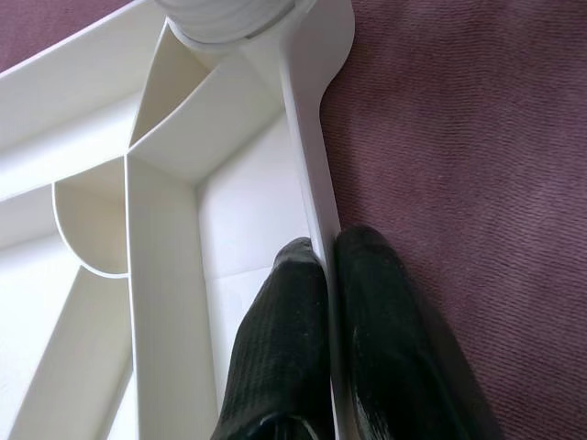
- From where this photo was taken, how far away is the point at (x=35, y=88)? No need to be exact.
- Roughly 178 mm.
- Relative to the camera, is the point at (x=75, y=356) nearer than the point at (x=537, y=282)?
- No.
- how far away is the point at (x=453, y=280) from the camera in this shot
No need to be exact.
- Roughly 99 mm.
